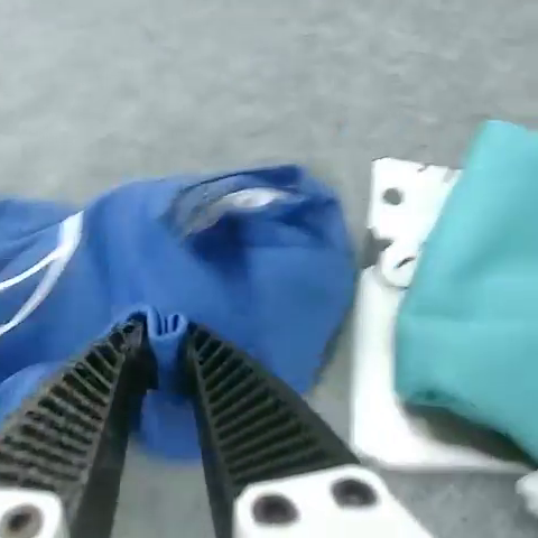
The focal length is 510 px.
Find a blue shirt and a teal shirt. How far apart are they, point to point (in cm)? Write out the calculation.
Blue shirt: at (246, 263), depth ≈ 22.7 cm
Teal shirt: at (481, 304), depth ≈ 22.0 cm
Offset across the image ≈ 10.2 cm
Depth offset = 22.7 - 22.0 = 0.7 cm
Straight-line distance = √(offset across the image² + depth offset²) = √(10.2² + 0.7²) = 10.2 cm
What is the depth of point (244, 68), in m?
0.284
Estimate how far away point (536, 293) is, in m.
0.220
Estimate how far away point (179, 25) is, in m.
0.291
